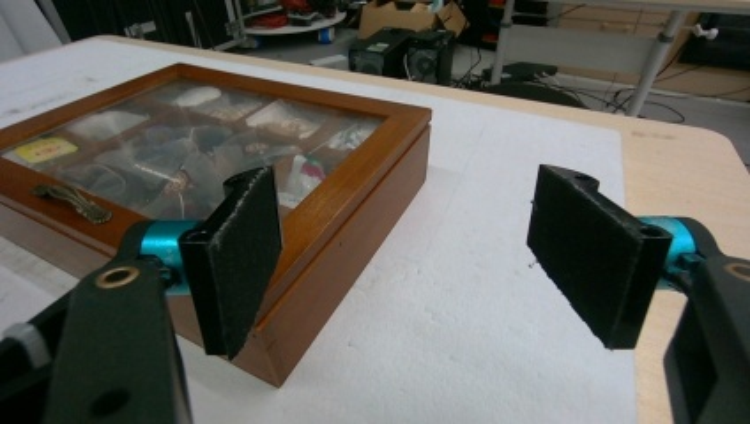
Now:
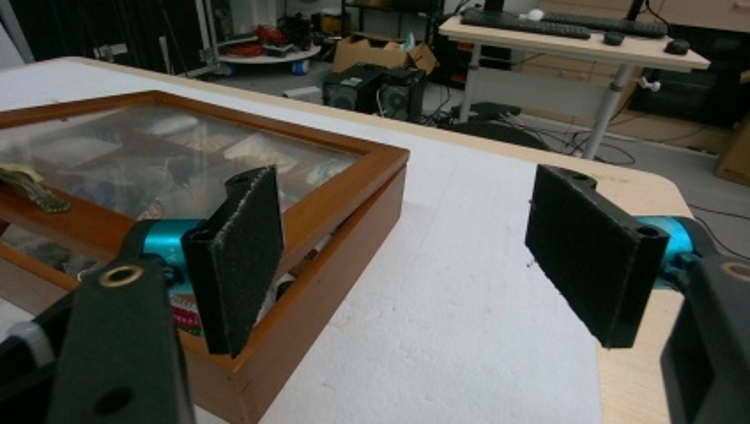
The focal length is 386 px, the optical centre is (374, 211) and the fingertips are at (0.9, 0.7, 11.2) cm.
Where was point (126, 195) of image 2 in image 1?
[153, 165]
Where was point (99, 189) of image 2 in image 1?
[128, 161]
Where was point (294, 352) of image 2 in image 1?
[319, 313]
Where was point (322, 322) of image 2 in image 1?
[347, 284]
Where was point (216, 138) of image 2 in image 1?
[239, 107]
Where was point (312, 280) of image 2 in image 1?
[334, 242]
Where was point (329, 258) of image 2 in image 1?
[351, 220]
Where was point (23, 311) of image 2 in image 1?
[70, 276]
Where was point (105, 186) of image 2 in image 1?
[133, 157]
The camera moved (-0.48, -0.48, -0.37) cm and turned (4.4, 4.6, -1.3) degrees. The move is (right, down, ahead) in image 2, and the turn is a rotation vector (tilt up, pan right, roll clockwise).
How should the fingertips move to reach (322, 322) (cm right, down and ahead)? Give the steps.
In image 1: (347, 284)
Lens distortion: small
With the camera's turn undone = (347, 284) rotated by (-4.4, -4.6, 1.3) degrees = (313, 315)
Parallax in x = 313 − 322 = -9 px, too small to triangulate
Depth ≈ 22.2 cm
Right of the camera = (x − centre x) × depth / focal length = (322 − 374) × 22.2 / 386 = -3.0 cm
Down from the camera = (y − centre y) × depth / focal length = (322 − 211) × 22.2 / 386 = 6.4 cm
Offset = (right, down, depth) − fingertips = (-3.0, 6.4, 22.2) − (0.9, 0.7, 11.2) = (-3.9, 5.7, 11.0) cm
Between the fingers? no
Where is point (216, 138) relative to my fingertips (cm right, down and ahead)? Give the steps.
In image 1: (239, 107)
Lens distortion: small
With the camera's turn undone = (239, 107) rotated by (-4.4, -4.6, 1.3) degrees = (208, 132)
Parallax in x = 208 − 216 = -8 px, too small to triangulate
Depth ≈ 31.0 cm
Right of the camera = (x − centre x) × depth / focal length = (216 − 374) × 31.0 / 386 = -12.7 cm
Down from the camera = (y − centre y) × depth / focal length = (138 − 211) × 31.0 / 386 = -5.9 cm
Offset = (right, down, depth) − fingertips = (-12.7, -5.9, 31.0) − (0.9, 0.7, 11.2) = (-13.6, -6.6, 19.8) cm
Between the fingers? no
